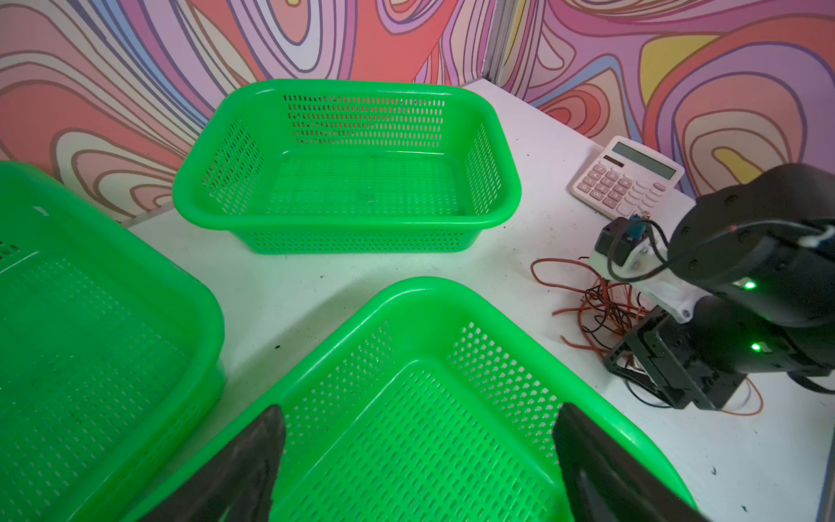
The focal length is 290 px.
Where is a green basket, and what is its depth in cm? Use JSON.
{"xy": [323, 165], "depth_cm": 47.1}
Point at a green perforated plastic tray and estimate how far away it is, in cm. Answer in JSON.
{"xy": [422, 401], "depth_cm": 28.9}
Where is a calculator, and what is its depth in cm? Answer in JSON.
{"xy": [630, 176], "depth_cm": 47.6}
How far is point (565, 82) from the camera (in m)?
0.622
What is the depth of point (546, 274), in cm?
38.8
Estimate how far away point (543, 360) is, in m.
0.224
